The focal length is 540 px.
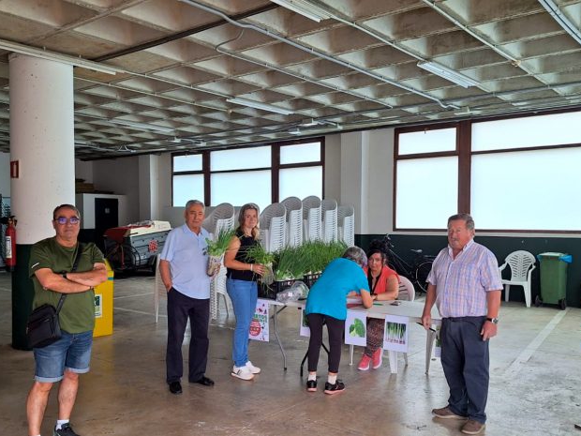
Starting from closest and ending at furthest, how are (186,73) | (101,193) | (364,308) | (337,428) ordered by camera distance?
(337,428) < (364,308) < (186,73) < (101,193)

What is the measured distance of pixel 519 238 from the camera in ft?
31.3

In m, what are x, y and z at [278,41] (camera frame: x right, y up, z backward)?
(-0.13, 1.87, -5.74)

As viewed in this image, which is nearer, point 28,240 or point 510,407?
point 510,407

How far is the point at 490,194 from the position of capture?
9876mm

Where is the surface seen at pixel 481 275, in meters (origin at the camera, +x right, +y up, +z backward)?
(1.27, -0.38, -3.65)

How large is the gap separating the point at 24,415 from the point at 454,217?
3.39 metres

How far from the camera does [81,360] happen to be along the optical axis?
10.3 feet

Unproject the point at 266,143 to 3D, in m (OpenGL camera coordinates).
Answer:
(-0.58, 1.78, -13.02)

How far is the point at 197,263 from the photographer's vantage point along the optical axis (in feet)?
14.1

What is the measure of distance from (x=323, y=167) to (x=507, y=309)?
498cm

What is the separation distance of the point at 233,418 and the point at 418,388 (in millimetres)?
1666

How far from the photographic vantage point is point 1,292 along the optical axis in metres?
10.1

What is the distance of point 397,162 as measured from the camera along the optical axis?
35.8 ft

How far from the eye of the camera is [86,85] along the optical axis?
300 inches

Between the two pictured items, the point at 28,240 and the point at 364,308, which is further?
the point at 28,240

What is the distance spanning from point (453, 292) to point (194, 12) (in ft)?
11.6

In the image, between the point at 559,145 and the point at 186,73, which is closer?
the point at 186,73

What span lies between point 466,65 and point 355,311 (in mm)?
3846

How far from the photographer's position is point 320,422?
3.83 m

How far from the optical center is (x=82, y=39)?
18.1 ft

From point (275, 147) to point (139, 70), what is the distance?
632cm

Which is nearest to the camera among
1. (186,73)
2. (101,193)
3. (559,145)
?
(186,73)
